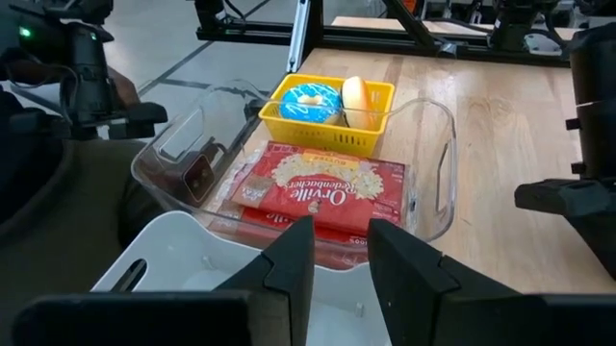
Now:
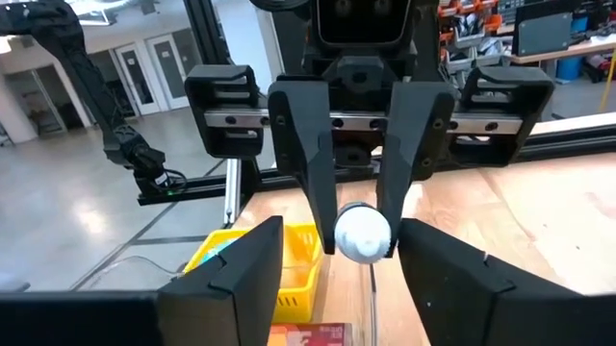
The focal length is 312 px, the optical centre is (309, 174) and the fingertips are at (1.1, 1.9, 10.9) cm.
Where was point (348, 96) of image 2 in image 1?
out of view
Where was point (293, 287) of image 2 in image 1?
[364, 129]
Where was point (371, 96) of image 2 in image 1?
out of view
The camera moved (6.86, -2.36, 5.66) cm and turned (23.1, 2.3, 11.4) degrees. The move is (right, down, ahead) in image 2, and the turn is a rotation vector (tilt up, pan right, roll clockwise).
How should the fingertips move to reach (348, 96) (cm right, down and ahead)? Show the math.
Same point in image 1: out of view, so can't triangulate
Depth by eye ≈ 16.5 cm
Right of the camera = (x - centre x) * depth / focal length = (348 - 309) * 16.5 / 312 = 2.1 cm
Down from the camera = (y - centre y) * depth / focal length = (96 - 174) * 16.5 / 312 = -4.1 cm
Offset = (right, down, depth) - fingertips = (2.1, -4.1, 16.5) - (1.1, 1.9, 10.9) = (1.0, -6.0, 5.6) cm
Is that point where the fingertips would close? no
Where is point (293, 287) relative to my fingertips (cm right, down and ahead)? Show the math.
Same point in image 1: (364, 129)
Lens distortion: small
Without the rotation = (364, 129) rotated by (-23.1, -2.3, -11.4) degrees = (355, 247)
Disparity in x = 355 - 293 = 62 px
Pixels from centre = 355 - 309 = 46 px
Depth = (focal length * move right - pixels from centre * move ahead) / disparity = (312 * 6.86 - 46 * 5.66) / 62 = (2140.32 - 260.36) / 62 = 1879.96 / 62 = 30.3 cm
Right of the camera = (x - centre x) * depth / focal length = (293 - 309) * 30.3 / 312 = -1.6 cm
Down from the camera = (y - centre y) * depth / focal length = (287 - 174) * 30.3 / 312 = 11.0 cm
Offset = (right, down, depth) - fingertips = (-1.6, 11.0, 30.3) - (1.1, 1.9, 10.9) = (-2.7, 9.1, 19.4) cm
Is that point where the fingertips would close? no
